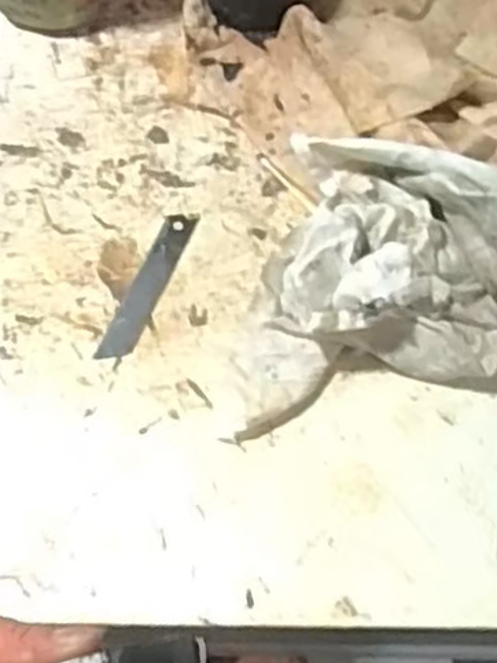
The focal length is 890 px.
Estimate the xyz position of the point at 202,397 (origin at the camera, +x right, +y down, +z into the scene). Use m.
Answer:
(-0.023, 0.033, 0.453)

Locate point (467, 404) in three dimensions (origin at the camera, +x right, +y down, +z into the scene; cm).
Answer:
(11.2, 3.7, 45.6)

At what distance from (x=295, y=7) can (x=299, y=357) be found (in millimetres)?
229

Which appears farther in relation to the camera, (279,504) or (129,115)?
(129,115)

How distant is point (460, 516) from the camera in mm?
428

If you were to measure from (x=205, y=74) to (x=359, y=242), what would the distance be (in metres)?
0.167

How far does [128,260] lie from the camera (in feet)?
1.606

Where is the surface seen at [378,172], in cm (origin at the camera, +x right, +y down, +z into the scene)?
(7.2, -8.9, 49.4)

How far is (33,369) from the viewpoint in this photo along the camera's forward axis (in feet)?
1.504

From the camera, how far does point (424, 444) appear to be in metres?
0.443

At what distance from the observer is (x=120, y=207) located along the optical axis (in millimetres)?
506

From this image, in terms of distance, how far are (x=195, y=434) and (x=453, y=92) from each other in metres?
0.249

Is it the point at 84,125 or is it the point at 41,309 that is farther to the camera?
the point at 84,125

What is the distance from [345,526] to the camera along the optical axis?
42.5 cm

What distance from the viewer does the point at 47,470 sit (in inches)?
17.02

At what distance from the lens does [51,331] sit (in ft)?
1.533

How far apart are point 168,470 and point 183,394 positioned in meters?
0.040

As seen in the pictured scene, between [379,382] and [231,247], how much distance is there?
0.369 feet

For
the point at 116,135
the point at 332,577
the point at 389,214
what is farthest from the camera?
the point at 116,135

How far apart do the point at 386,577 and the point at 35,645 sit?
0.588ft

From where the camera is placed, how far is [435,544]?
422 millimetres

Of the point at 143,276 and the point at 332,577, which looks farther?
the point at 143,276

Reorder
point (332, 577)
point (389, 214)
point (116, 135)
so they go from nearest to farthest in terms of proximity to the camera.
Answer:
point (332, 577) → point (389, 214) → point (116, 135)
